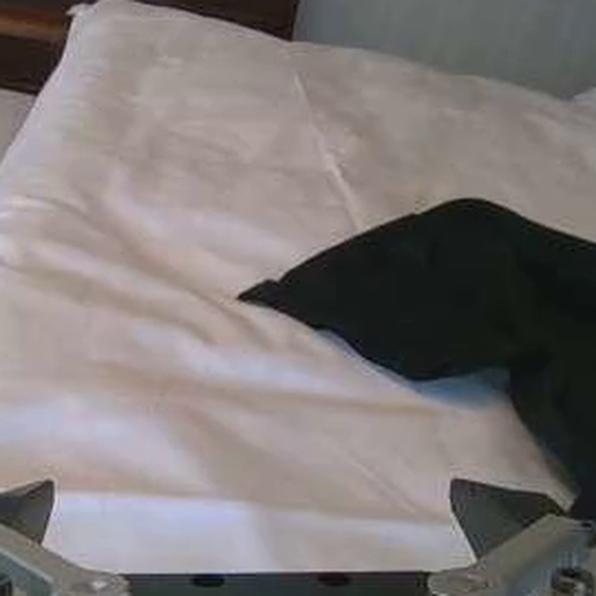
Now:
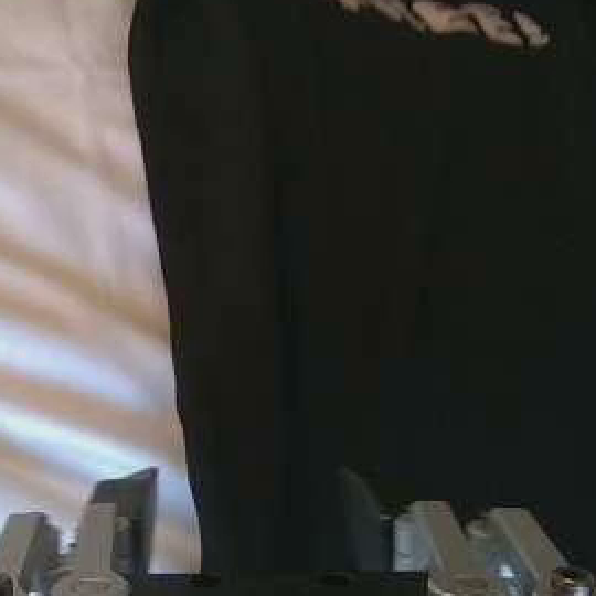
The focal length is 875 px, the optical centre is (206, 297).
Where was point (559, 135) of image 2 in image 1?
out of view
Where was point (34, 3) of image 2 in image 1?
[408, 422]
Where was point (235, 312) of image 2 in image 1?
out of view
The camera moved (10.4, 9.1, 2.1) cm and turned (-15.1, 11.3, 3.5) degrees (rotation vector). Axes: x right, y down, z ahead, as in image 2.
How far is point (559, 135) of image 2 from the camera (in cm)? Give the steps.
Match in image 1: out of view, so can't triangulate
Estimated depth ≈ 48.4 cm
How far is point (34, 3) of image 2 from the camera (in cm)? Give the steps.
Match in image 1: (408, 422)
Lens distortion: small
With the camera's turn undone = (408, 422) rotated by (15.1, -11.3, -3.5) degrees = (231, 182)
Shift in x = 231 − 34 = 197 px
Pixels from centre = 231 − 206 = 25 px
Depth = (focal length × move right − pixels from centre × move ahead) / shift = (875 × 10.4 − 25 × 2.1) / 197 = (9100 − 52.5) / 197 = 9047.5 / 197 = 45.9 cm
